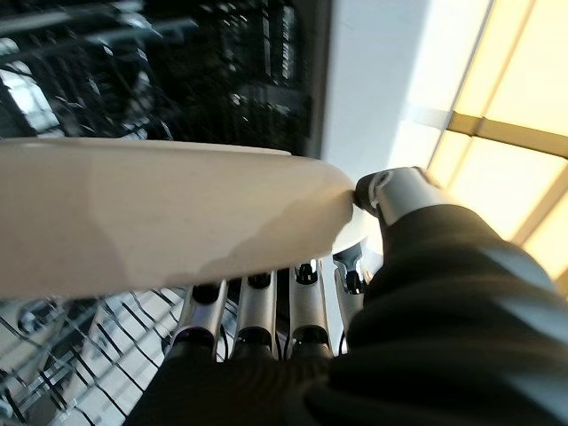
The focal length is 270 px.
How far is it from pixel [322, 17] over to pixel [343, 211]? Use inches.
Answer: 4.1 in
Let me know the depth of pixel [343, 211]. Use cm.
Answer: 9.9 cm
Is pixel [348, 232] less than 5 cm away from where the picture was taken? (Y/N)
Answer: N
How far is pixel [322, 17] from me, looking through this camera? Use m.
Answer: 0.136 m
